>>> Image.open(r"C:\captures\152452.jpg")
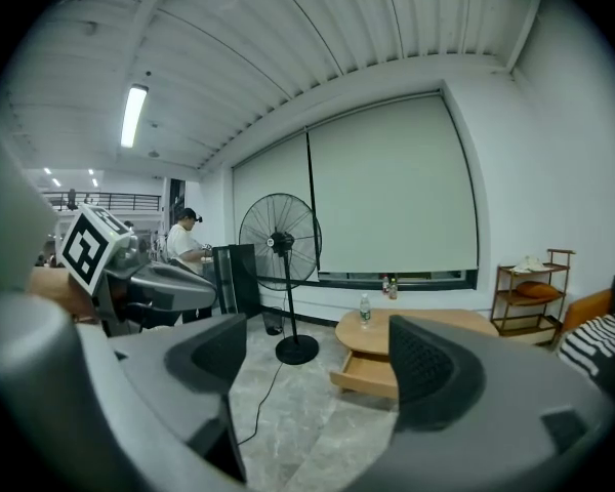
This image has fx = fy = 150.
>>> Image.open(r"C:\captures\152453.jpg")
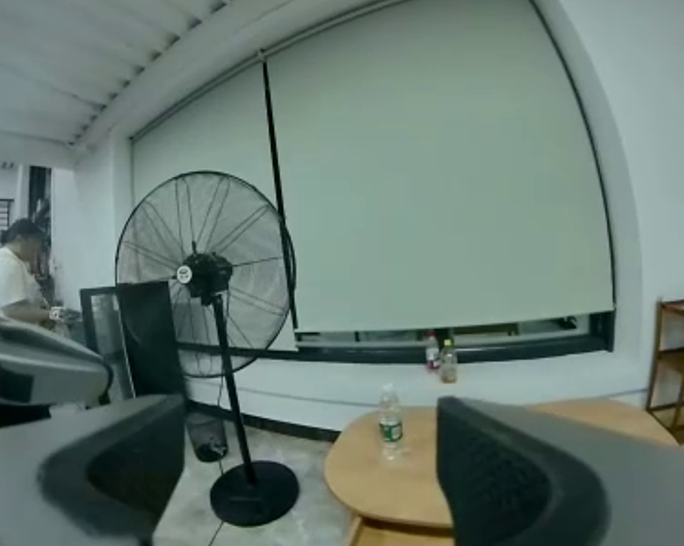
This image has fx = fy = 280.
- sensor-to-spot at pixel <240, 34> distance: 1.45 m
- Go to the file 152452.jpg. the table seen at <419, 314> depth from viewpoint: 0.93 m
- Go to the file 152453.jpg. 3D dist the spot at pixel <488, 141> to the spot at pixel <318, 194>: 0.97 m
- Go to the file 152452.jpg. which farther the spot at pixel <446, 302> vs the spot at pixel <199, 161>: the spot at pixel <199, 161>
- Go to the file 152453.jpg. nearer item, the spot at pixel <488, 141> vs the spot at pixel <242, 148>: the spot at pixel <488, 141>
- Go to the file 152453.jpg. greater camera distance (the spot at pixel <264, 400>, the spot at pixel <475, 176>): the spot at pixel <264, 400>
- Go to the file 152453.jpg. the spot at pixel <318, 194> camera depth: 1.59 m
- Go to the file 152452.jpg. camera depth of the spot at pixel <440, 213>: 1.22 m
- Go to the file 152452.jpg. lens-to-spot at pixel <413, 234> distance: 1.37 m
